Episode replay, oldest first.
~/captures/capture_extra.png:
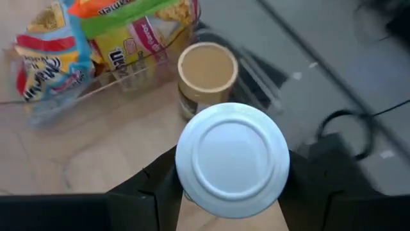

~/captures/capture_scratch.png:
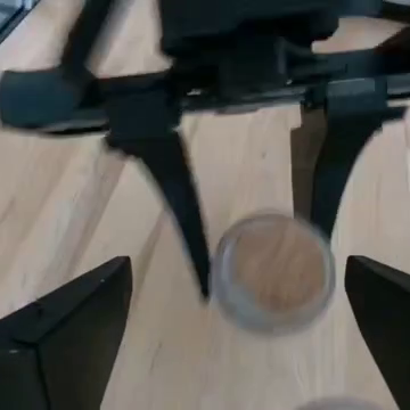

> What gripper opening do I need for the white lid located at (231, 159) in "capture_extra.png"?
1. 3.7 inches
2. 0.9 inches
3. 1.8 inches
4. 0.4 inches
3
